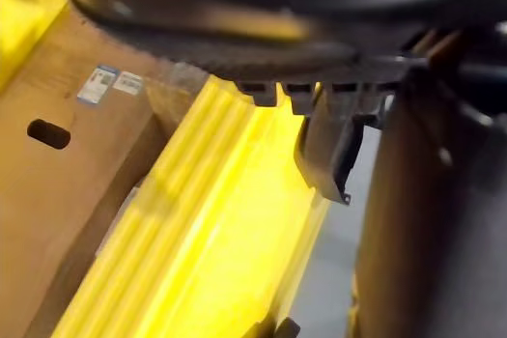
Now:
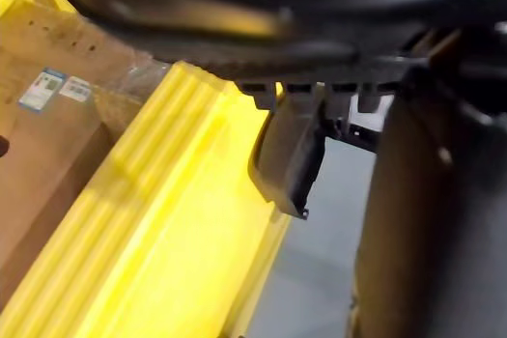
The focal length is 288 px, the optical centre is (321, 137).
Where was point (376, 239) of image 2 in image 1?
on the gripper
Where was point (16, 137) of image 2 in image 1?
[76, 129]
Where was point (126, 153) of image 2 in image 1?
[182, 144]
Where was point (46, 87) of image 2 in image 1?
[101, 82]
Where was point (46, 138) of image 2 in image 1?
[104, 130]
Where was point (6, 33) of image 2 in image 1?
[60, 32]
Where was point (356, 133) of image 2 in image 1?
hidden
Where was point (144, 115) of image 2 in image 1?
[198, 105]
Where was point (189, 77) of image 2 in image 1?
hidden
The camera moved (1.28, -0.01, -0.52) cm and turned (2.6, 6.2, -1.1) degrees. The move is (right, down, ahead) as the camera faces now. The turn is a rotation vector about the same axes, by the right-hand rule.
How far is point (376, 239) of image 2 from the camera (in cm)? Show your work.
Same point in image 1: it moves with the camera, so can't triangulate
Estimated depth ≈ 6.5 cm
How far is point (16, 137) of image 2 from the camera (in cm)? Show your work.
Same point in image 1: (76, 129)
Lens distortion: small
Without the rotation = (76, 129) rotated by (-2.6, -6.2, 1.1) degrees = (17, 136)
Parallax in x = 17 - 16 = 1 px, too small to triangulate
Estimated depth ≈ 37.0 cm
